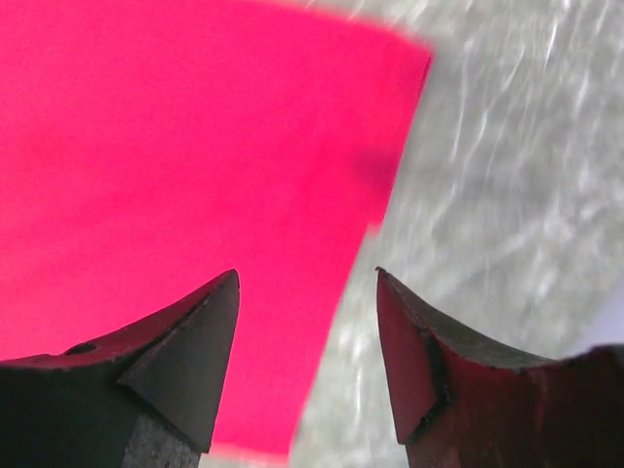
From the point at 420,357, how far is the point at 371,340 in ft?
0.705

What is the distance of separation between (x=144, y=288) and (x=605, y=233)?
0.319 m

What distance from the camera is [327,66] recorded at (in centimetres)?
20.1

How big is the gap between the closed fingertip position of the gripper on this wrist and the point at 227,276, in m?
0.030

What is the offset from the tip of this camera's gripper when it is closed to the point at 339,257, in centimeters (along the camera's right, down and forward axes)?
(1.8, -0.1, 10.5)

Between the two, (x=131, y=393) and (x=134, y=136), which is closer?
(x=131, y=393)

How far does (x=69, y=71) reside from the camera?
0.615 feet

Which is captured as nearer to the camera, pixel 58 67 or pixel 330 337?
pixel 58 67

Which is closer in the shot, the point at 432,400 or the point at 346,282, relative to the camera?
the point at 432,400

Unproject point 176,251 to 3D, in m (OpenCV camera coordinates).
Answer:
(-0.089, 0.012, 0.239)

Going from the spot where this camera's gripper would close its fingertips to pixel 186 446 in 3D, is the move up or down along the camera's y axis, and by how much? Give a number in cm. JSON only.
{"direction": "down", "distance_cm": 3.4}

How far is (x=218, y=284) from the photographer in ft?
0.416

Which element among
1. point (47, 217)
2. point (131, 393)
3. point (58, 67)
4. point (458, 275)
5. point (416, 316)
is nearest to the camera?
point (131, 393)

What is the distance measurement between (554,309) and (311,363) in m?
0.193

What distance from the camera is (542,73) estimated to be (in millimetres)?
214

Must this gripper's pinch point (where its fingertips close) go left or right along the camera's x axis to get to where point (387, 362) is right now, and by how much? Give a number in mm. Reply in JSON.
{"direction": "right", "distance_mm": 27}

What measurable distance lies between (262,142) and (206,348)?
135 mm

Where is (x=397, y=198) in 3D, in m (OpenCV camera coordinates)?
(0.048, -0.021, 0.239)

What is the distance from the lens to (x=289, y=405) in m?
0.311

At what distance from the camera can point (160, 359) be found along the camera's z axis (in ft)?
0.255

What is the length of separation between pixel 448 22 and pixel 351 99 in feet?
0.205

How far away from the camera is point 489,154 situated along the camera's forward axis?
0.233m

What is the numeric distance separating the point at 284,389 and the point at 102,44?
257mm

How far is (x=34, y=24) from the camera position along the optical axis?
17.7cm

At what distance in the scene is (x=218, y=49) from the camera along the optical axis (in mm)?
190

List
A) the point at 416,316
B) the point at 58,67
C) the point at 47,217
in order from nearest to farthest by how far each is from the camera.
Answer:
the point at 416,316
the point at 58,67
the point at 47,217

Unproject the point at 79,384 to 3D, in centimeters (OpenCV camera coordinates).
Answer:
(-3.3, 2.1, 5.3)
